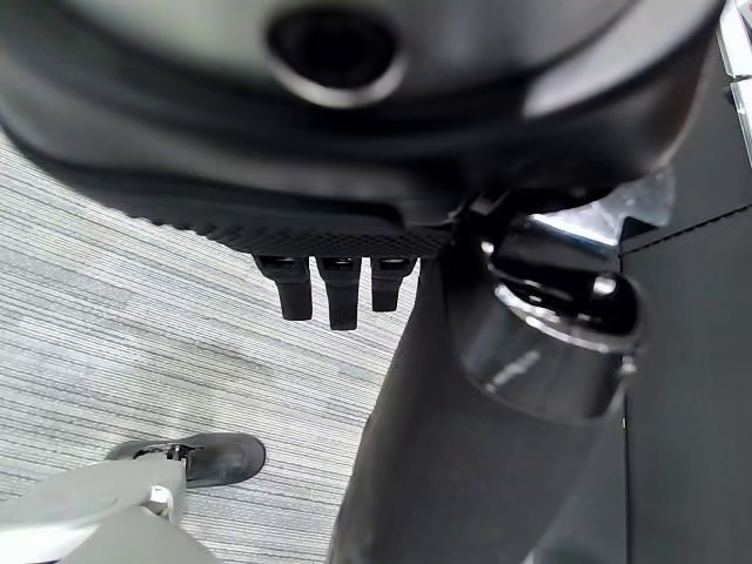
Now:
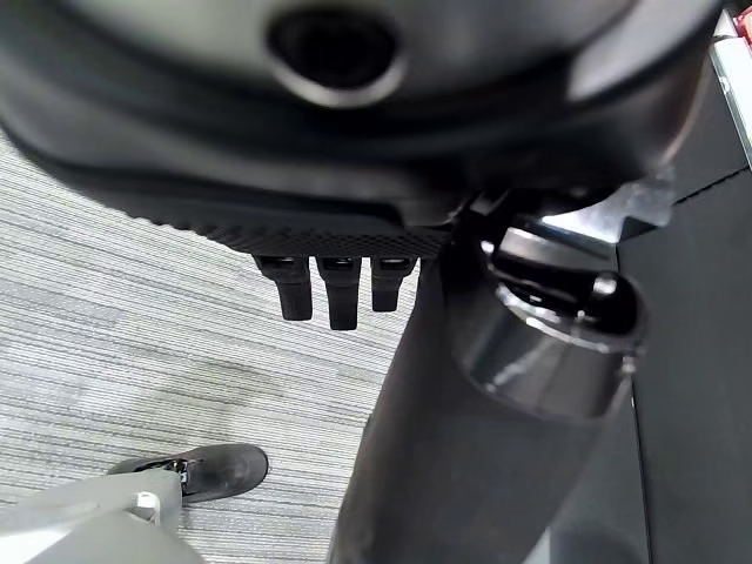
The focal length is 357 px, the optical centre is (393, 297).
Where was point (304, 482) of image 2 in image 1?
[299, 476]
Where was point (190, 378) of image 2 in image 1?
[195, 365]
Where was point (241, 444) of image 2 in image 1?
[241, 434]
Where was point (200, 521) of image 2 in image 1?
[195, 506]
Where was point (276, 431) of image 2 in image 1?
[275, 424]
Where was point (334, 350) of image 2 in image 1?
[336, 348]
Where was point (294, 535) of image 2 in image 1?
[285, 526]
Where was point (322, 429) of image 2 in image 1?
[320, 425]
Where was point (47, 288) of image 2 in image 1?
[61, 265]
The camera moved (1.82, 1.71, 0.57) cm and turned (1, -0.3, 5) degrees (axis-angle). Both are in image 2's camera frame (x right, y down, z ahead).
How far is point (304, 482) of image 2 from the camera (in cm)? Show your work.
Same point in image 1: (299, 476)
Lens distortion: small
With the camera's turn undone = (299, 476) rotated by (-1, 0.3, -5) degrees = (316, 491)
Disparity in x = 316 - 304 = 12 px
Pixels from centre = 316 - 393 = -77 px
Depth = (focal length × move right - pixels from centre × move ahead) / disparity = (357 × 1.82 - (-77) × 0.57) / 12 = (649.74 - (-43.89)) / 12 = 693.63 / 12 = 57.8 cm
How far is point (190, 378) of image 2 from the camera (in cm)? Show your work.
Same point in image 1: (195, 365)
Lens distortion: small
With the camera's turn undone = (195, 365) rotated by (-1, 0.3, -5) degrees = (204, 388)
Disparity in x = 204 - 190 = 14 px
Pixels from centre = 204 - 393 = -189 px
Depth = (focal length × move right - pixels from centre × move ahead) / disparity = (357 × 1.82 - (-189) × 0.57) / 14 = (649.74 - (-107.73)) / 14 = 757.47 / 14 = 54.1 cm
